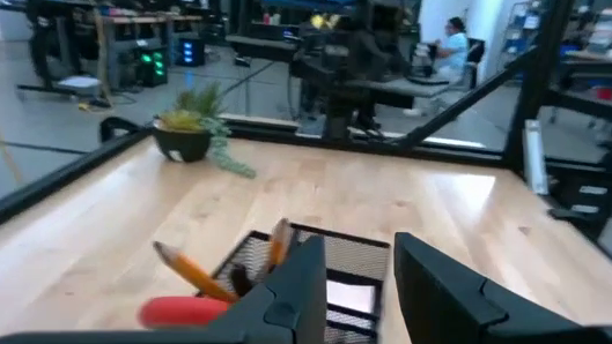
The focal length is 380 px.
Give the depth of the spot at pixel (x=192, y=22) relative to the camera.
4.813 metres
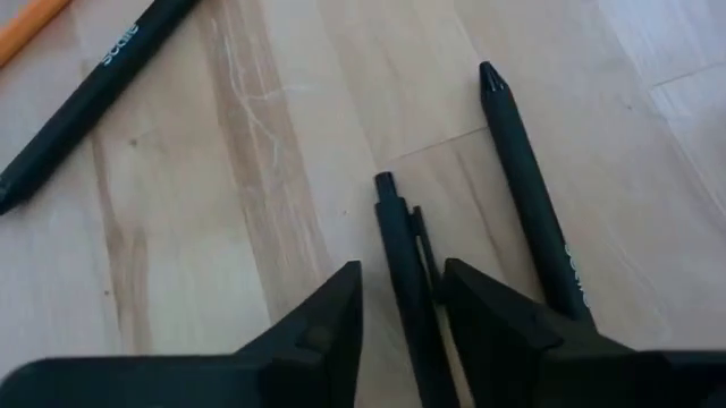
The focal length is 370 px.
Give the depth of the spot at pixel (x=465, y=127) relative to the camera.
0.128 metres
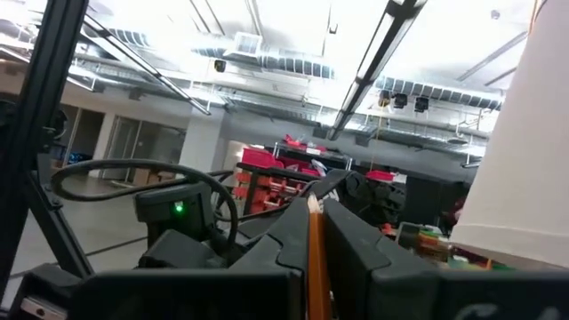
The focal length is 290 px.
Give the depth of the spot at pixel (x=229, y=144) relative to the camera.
5.108 metres
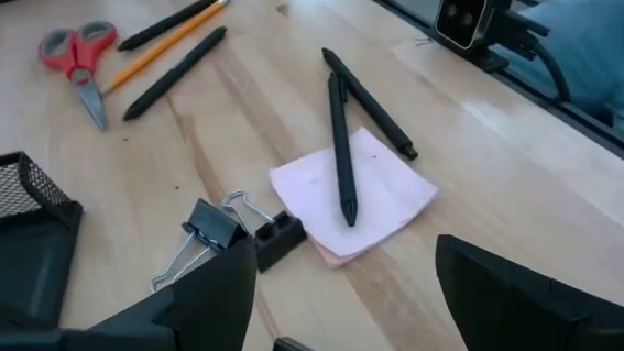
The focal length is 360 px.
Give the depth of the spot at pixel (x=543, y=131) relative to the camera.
0.232 metres
